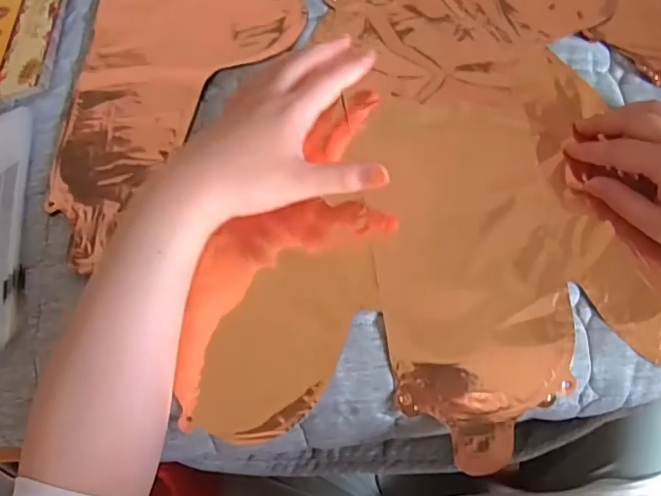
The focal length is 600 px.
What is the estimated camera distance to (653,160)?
34.9 cm

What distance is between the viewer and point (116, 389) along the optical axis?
343 millimetres

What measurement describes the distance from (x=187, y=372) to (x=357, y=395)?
0.12 metres

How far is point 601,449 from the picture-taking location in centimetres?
51.2

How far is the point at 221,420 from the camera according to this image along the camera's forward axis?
372 mm

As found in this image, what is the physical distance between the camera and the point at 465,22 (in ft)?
1.49

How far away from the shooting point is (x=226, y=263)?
41.7 centimetres

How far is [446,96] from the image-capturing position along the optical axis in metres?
0.43

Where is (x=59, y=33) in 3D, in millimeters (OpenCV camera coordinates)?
(-262, -216, 513)

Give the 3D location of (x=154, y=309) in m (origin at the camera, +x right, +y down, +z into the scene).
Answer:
(-0.106, 0.035, 0.348)

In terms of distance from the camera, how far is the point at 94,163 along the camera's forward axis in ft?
1.47

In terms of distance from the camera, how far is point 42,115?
1.571ft

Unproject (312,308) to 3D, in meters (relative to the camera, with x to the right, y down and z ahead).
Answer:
(-0.012, 0.040, 0.393)

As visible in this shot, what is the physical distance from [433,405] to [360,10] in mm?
317
